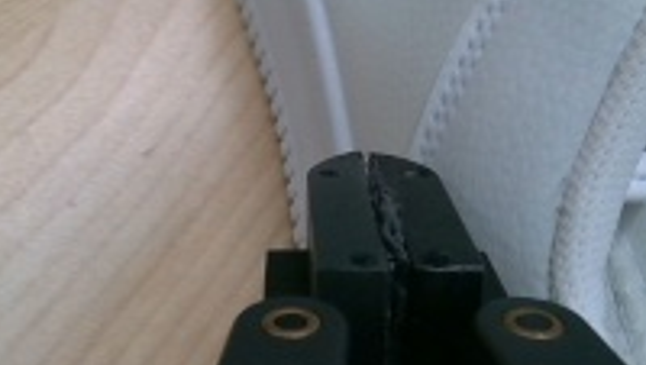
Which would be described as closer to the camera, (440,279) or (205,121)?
(440,279)

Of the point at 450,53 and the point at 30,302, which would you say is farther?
the point at 30,302

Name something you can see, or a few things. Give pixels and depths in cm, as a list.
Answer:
- sneaker (515, 24): 9.5 cm

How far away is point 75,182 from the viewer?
0.465 feet

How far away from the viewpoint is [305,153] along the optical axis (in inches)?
5.71

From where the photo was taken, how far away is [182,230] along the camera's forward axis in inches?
5.76

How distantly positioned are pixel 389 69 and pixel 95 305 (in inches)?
2.83

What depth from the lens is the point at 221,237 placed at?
5.85 inches

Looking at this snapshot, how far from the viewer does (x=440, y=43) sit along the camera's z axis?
10.5 cm

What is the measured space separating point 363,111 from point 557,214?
0.152 ft

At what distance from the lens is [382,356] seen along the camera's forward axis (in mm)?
83

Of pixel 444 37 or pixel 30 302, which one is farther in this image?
pixel 30 302

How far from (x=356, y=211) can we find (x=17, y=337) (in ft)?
0.24

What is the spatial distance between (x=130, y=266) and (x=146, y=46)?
51 mm

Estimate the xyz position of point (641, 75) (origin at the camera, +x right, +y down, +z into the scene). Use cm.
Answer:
(3.8, -1.3, 8.6)

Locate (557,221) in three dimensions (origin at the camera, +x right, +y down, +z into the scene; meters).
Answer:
(0.030, 0.005, 0.091)

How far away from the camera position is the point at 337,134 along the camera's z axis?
135 mm

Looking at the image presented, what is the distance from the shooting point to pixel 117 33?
6.20 inches
